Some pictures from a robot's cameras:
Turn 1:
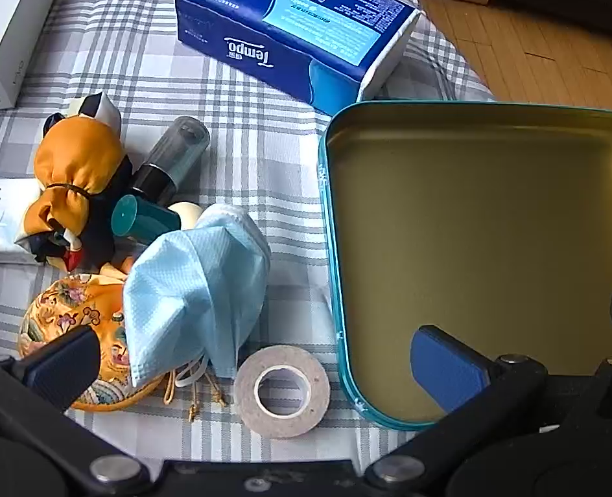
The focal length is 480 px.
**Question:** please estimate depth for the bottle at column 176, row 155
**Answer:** ~0.283 m

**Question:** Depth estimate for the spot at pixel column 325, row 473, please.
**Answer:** ~0.062 m

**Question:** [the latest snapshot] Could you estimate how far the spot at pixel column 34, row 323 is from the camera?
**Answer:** ~0.213 m

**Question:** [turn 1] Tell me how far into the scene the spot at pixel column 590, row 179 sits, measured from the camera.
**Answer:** ~0.345 m

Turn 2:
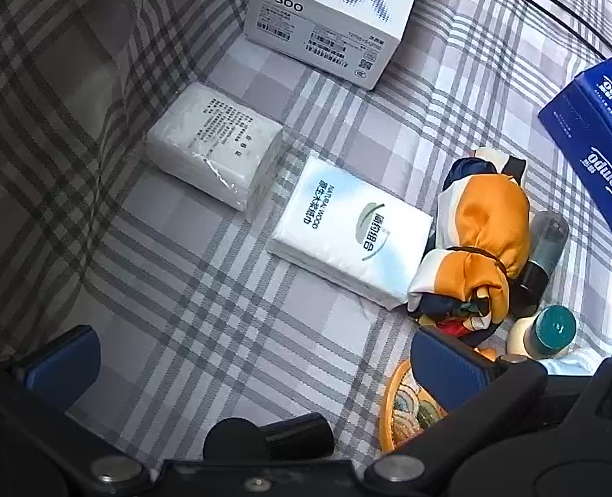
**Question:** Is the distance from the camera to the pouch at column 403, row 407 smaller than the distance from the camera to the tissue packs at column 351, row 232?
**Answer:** yep

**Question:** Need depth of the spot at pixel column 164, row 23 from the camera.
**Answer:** ~0.233 m

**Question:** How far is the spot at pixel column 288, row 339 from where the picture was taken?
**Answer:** ~0.240 m

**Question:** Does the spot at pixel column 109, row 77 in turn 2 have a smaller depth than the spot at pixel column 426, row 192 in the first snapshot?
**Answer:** yep

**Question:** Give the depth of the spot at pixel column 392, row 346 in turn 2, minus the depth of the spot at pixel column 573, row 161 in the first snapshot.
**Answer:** -0.098 m

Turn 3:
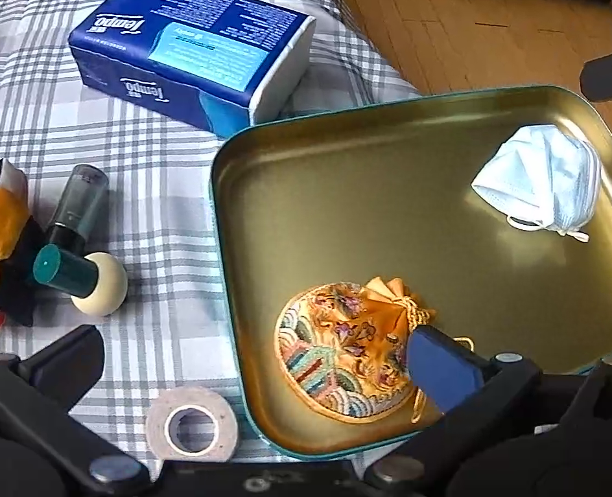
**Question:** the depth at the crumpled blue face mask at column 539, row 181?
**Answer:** ~0.290 m

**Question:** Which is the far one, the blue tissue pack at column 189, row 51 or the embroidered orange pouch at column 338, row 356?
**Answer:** the blue tissue pack

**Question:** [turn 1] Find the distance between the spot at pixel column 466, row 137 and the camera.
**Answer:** ~0.344 m

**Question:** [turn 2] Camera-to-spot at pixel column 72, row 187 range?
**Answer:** ~0.198 m

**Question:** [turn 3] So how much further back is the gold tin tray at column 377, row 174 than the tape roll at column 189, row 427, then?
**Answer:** ~0.069 m

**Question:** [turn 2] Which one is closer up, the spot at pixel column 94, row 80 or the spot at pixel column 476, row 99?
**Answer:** the spot at pixel column 94, row 80

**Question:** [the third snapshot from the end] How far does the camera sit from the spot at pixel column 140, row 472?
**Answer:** ~0.059 m

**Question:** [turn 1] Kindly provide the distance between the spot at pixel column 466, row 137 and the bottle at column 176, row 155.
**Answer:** ~0.210 m

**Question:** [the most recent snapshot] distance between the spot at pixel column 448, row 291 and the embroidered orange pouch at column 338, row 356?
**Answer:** ~0.101 m

